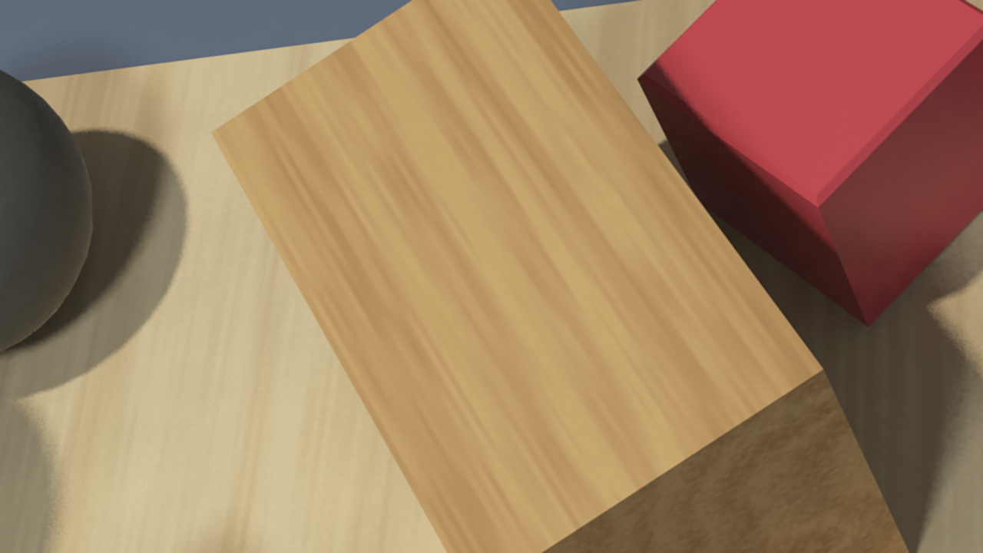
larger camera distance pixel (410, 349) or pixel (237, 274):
pixel (237, 274)
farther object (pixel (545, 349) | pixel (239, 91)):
pixel (239, 91)
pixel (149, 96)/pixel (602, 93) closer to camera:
pixel (602, 93)
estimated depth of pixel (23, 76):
50.8 centimeters
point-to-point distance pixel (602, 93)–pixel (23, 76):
19.4 centimeters
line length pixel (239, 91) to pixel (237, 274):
4.6 centimeters
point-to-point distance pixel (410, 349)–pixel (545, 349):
2.2 centimeters
